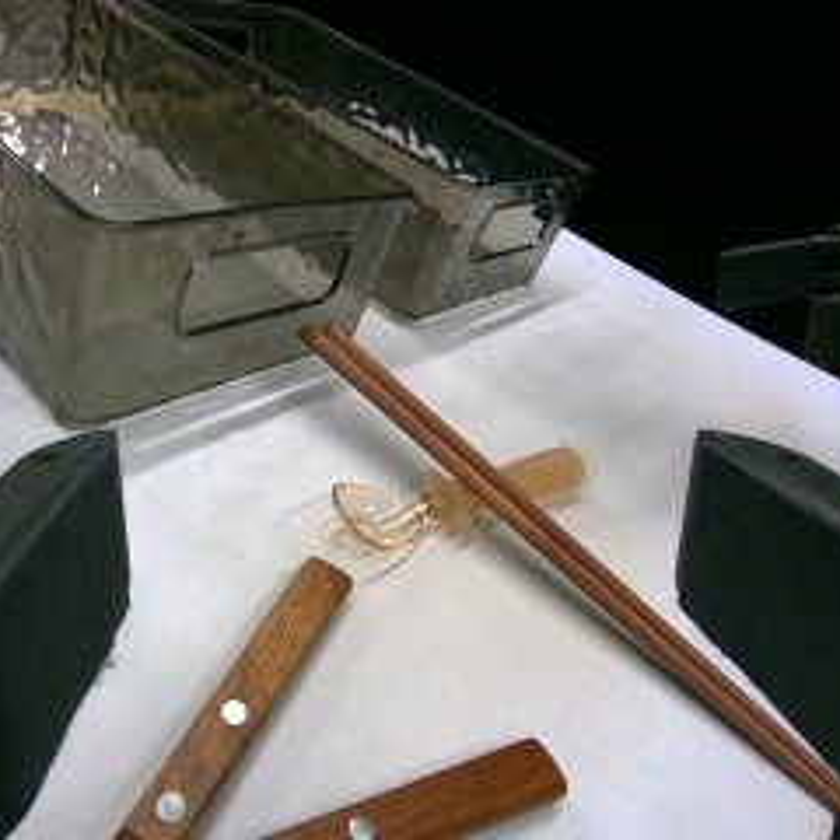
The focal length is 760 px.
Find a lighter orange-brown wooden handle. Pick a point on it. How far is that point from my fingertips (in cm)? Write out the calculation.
Where the fingertips would meet: pixel (407, 471), depth ≈ 11.4 cm
Lighter orange-brown wooden handle: pixel (236, 715), depth ≈ 17.8 cm
Ahead = object depth − fingertip depth = 17.8 − 11.4 = 6.4 cm
Right of the fingertips ≈ -3.5 cm
Down from the fingertips ≈ 6.2 cm
Distance = √(ahead² + right² + down²) = √(6.4² + (-3.5)² + 6.2²) = 9.6 cm
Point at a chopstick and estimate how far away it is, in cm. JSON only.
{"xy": [673, 656], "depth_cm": 24.5}
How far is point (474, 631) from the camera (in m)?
0.24
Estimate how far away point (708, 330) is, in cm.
52.9
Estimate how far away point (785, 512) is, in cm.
7.9
